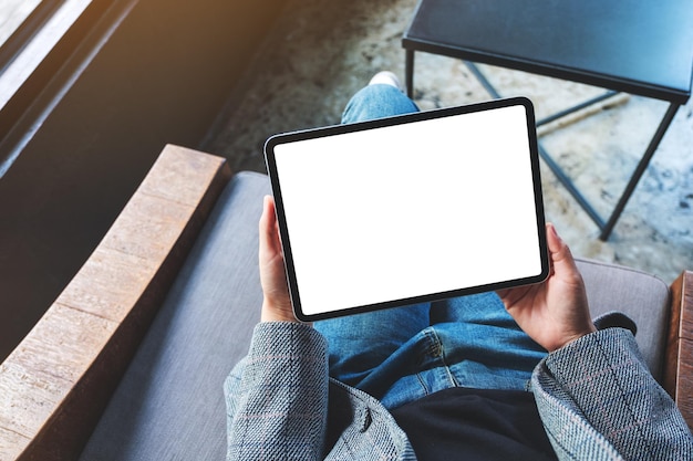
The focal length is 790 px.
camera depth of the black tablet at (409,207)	80.2 cm.
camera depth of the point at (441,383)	82.2 cm.
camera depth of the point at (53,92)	106.6 cm.
